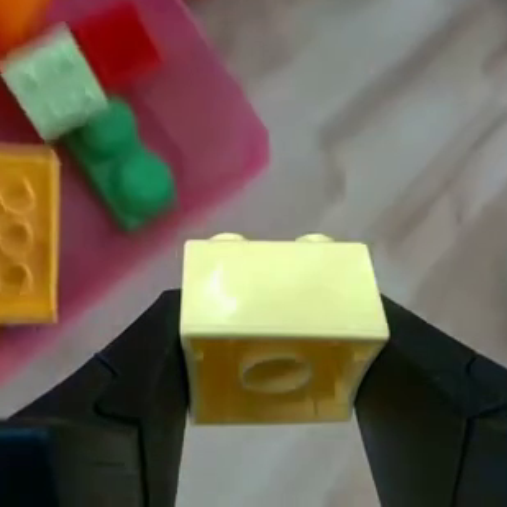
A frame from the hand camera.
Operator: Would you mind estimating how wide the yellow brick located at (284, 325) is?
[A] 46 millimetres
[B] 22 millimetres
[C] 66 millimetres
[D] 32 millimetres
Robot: D
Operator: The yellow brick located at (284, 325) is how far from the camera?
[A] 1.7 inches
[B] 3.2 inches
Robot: B
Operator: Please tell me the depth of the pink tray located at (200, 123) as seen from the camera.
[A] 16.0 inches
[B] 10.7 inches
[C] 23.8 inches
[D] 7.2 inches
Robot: B
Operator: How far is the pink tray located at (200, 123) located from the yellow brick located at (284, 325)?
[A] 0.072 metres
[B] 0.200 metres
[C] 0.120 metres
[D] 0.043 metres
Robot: B
